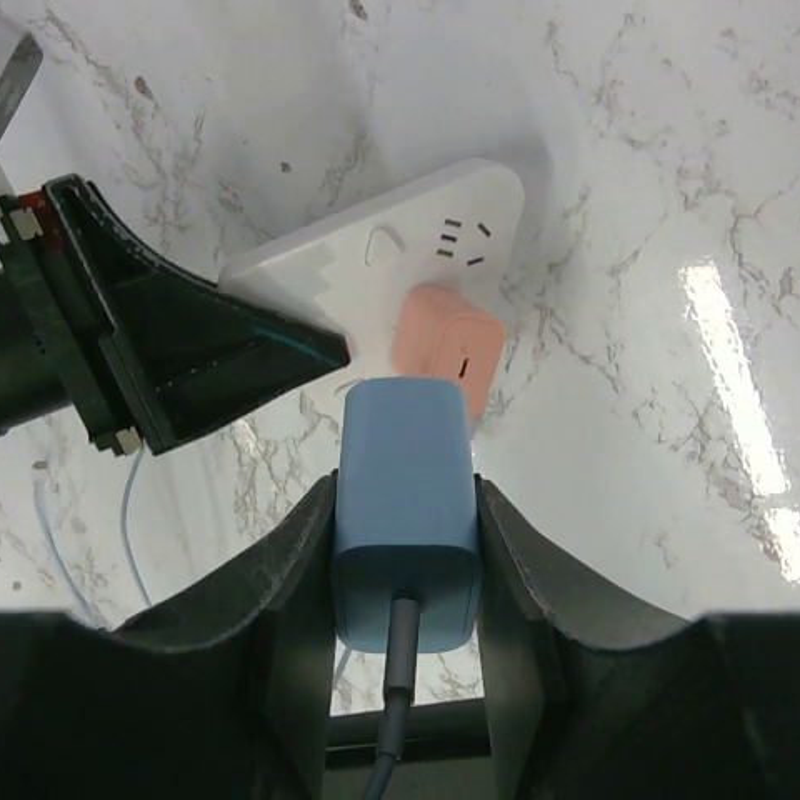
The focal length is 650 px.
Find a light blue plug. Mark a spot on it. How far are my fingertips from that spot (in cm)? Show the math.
Where the fingertips would meet: at (406, 492), depth ≈ 14.9 cm
Light blue plug: at (405, 542), depth ≈ 11.3 cm
Forward = object depth - fingertip depth = 11.3 - 14.9 = -3.6 cm
Right of the fingertips ≈ 0.0 cm
Down from the fingertips ≈ 0.4 cm
Distance = √(forward² + right² + down²) = √((-3.6)² + 0.0² + 0.4²) = 3.6 cm
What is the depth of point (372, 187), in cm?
31.9
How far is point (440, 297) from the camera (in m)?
0.26
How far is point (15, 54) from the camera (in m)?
0.21
